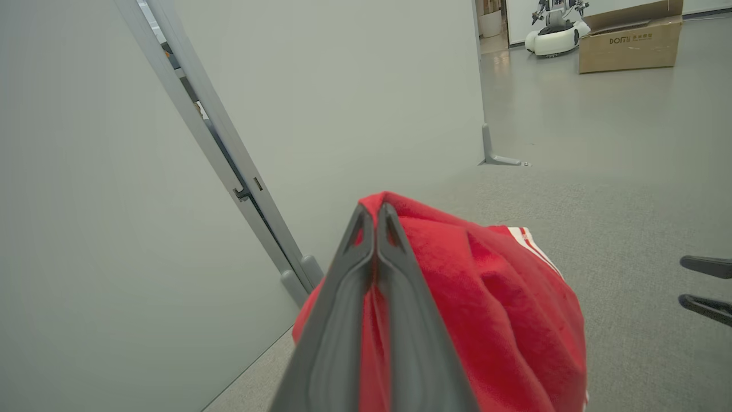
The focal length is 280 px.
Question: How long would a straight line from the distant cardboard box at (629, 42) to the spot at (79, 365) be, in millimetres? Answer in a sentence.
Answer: The estimated distance from the spot at (79, 365) to the distant cardboard box at (629, 42) is 3014 mm.

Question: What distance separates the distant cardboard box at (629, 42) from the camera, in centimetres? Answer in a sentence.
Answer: The distant cardboard box at (629, 42) sits 180.4 cm from the camera.

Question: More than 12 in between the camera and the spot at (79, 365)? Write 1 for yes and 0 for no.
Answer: 1

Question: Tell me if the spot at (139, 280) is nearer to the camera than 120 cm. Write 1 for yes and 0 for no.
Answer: 1

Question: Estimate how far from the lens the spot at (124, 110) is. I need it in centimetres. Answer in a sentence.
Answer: In camera coordinates, the spot at (124, 110) has a depth of 47.6 cm.

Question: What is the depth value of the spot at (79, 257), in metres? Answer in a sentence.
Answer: The camera is separated from the spot at (79, 257) by 0.466 m.

